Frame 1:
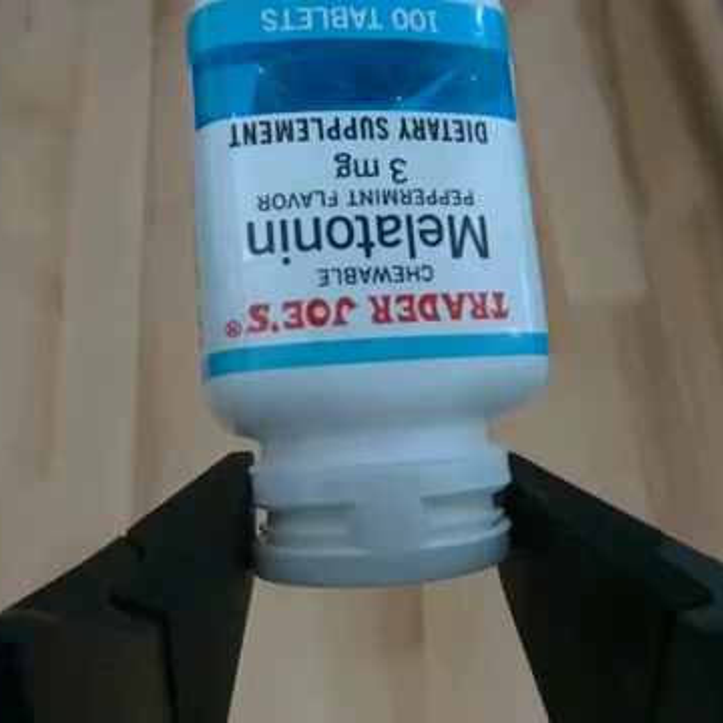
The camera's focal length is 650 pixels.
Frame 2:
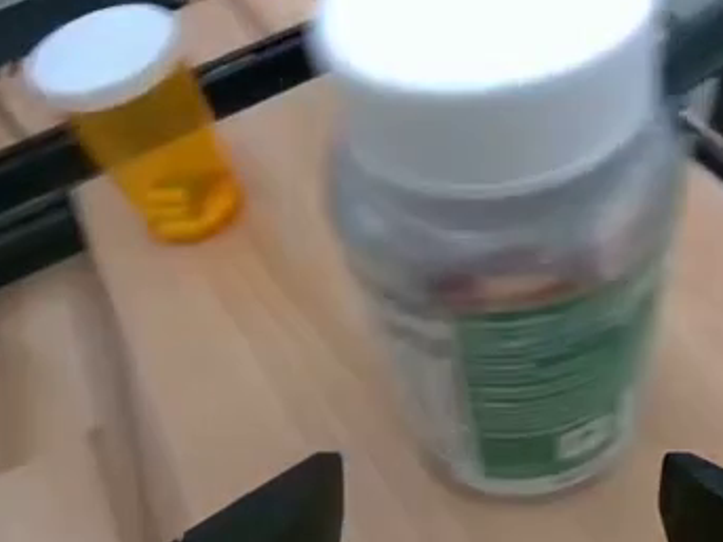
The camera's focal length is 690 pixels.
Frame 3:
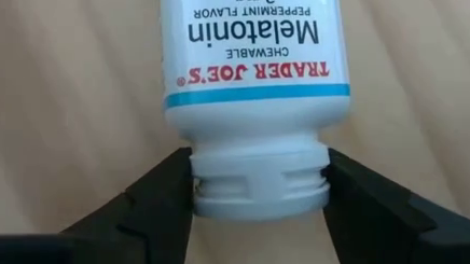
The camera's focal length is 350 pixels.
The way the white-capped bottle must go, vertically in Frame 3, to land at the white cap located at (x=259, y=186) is down.
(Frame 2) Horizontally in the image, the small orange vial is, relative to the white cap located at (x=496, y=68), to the left.
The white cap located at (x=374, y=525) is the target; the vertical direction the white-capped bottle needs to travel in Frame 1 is down.
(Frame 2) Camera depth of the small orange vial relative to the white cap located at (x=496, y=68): farther.
